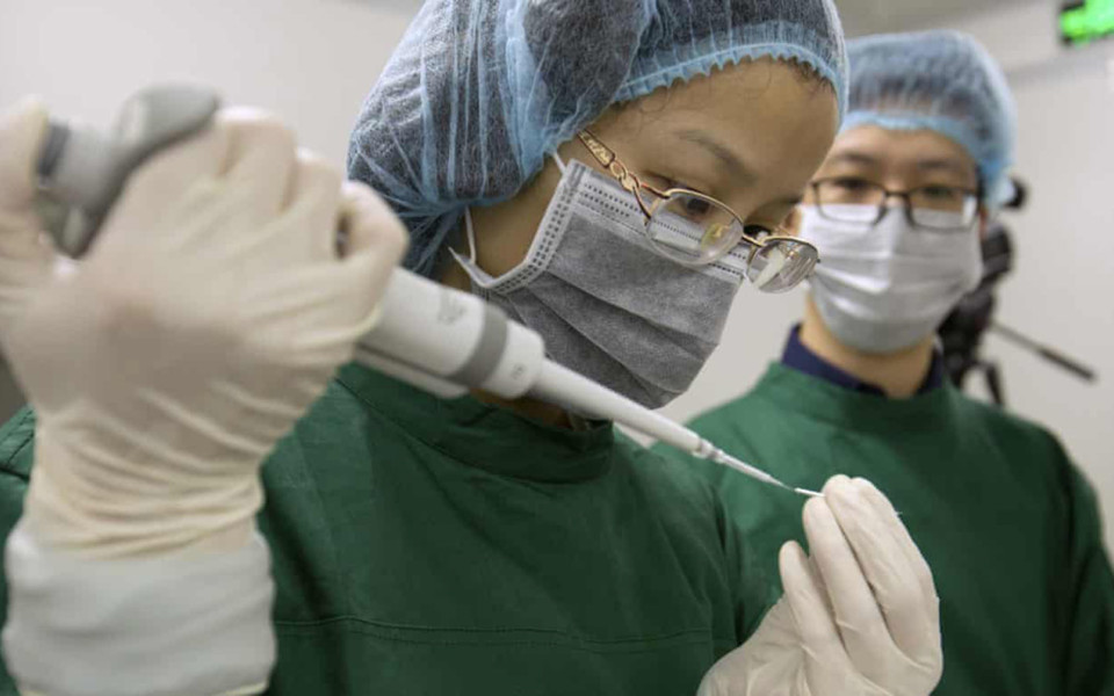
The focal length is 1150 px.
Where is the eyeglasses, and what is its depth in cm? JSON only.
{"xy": [709, 230], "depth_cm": 56.6}
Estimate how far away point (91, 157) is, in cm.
40.2
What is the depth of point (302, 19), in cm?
118.7
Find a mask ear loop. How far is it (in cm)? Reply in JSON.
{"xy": [469, 214], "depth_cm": 58.5}
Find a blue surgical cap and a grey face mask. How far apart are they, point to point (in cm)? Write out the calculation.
Blue surgical cap: at (938, 96), depth: about 88.3 cm
Grey face mask: at (613, 294), depth: about 57.1 cm
Gap in the image plane: about 31.2 cm
Depth gap = 88.3 - 57.1 = 31.2 cm
Total distance = sqrt(gap in the image plane^2 + depth gap^2) = sqrt(31.2^2 + 31.2^2) = 44.1 cm
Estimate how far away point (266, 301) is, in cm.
41.2
